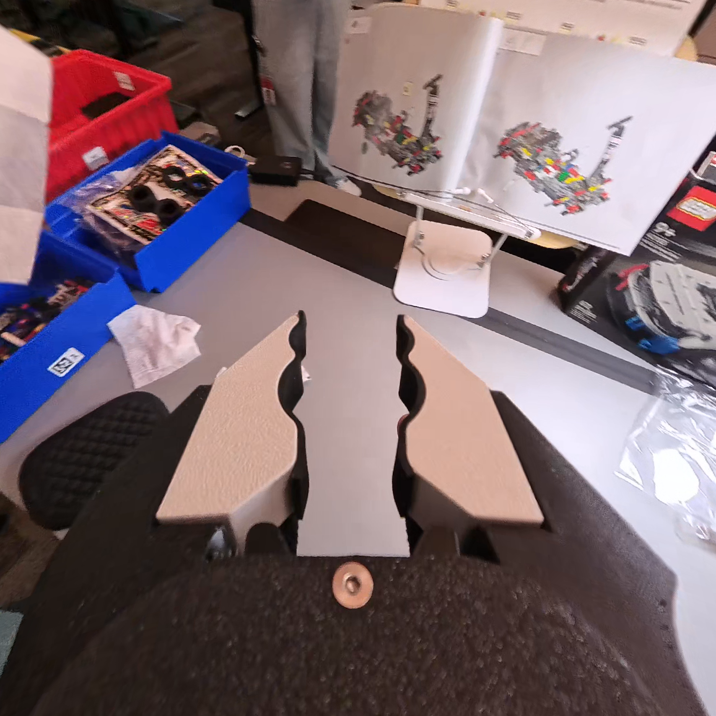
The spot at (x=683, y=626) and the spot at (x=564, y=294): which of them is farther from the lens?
the spot at (x=564, y=294)

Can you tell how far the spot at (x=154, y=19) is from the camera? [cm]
278.3 cm

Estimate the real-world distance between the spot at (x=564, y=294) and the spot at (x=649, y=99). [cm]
29.9 cm

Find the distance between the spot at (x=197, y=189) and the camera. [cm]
60.7 cm

